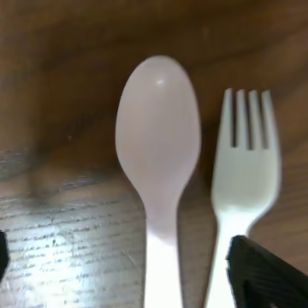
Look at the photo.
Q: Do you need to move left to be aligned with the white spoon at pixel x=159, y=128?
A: No
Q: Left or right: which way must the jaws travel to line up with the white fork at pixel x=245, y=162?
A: Easy: right.
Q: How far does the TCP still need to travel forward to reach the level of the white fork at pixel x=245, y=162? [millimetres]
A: 29 mm from the fingertips.
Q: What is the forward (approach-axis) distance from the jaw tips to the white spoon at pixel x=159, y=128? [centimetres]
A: Roughly 3.5 cm.
